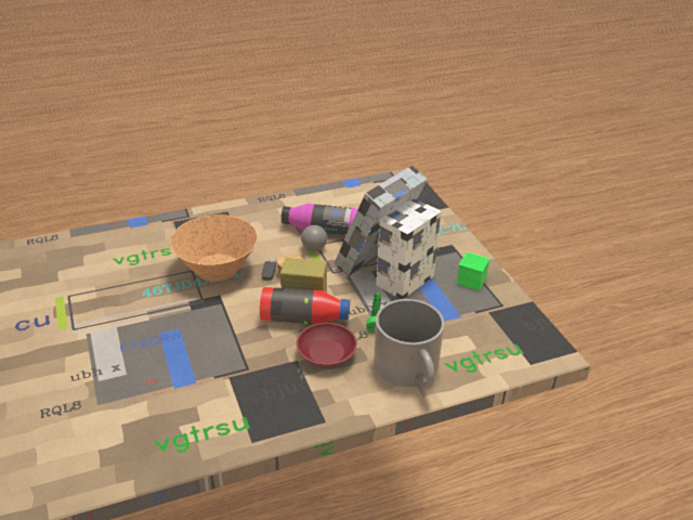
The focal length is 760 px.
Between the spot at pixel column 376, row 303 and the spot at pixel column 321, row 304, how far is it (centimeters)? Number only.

9.1

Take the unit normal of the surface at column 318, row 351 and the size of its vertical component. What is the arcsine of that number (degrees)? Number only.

90

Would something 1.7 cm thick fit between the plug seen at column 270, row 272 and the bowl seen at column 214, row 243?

yes

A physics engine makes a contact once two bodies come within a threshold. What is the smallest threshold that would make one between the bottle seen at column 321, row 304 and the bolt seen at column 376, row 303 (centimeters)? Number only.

2.6

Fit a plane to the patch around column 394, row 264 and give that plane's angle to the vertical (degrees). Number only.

0

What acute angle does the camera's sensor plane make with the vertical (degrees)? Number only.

37

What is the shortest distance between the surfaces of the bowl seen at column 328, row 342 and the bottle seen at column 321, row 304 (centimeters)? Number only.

0.5

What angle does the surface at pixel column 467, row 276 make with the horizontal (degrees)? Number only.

90

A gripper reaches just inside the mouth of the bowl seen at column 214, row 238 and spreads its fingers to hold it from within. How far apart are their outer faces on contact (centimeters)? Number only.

13.0

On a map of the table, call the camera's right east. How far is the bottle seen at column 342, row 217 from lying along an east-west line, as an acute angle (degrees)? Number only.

10

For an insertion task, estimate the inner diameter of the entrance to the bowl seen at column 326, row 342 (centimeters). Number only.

7.8

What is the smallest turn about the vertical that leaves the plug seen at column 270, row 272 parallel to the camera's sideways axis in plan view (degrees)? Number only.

85

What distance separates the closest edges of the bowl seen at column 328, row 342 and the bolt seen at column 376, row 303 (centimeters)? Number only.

3.1

